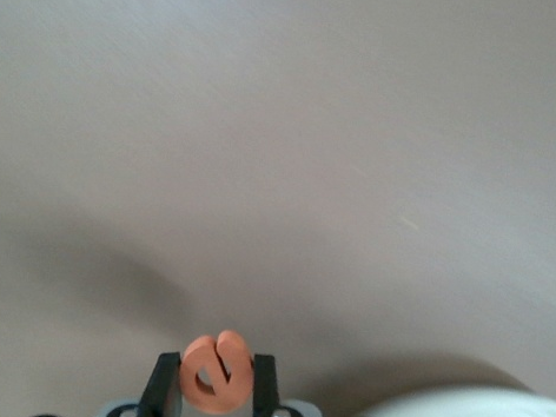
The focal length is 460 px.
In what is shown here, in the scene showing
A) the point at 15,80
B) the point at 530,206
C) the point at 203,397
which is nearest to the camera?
the point at 203,397

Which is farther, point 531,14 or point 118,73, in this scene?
point 531,14

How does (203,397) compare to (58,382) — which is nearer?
(203,397)

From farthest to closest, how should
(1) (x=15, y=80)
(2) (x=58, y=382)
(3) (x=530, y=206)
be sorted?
(3) (x=530, y=206)
(2) (x=58, y=382)
(1) (x=15, y=80)

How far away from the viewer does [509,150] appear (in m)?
0.21

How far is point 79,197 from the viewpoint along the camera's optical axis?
185 mm

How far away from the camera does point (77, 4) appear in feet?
0.57

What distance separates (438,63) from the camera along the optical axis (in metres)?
0.20

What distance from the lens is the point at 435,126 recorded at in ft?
0.67

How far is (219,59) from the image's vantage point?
0.607 ft

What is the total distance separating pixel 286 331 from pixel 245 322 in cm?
2.0

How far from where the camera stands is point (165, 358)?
0.491ft

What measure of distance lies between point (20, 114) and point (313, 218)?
128 millimetres

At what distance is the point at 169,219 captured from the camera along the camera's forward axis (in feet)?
0.63

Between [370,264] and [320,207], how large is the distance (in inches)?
1.39

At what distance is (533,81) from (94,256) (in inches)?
8.07

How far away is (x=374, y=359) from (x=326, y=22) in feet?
0.50

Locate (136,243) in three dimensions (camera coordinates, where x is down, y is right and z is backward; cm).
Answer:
(1.5, -6.1, -19.1)

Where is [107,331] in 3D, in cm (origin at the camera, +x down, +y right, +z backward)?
(5.4, -7.5, -19.5)

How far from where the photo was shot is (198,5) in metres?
0.18

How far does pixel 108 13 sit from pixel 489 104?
0.16 m

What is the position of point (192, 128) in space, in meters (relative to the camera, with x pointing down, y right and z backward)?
(-0.033, -0.035, -0.188)

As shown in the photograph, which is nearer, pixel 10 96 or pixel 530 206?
pixel 10 96
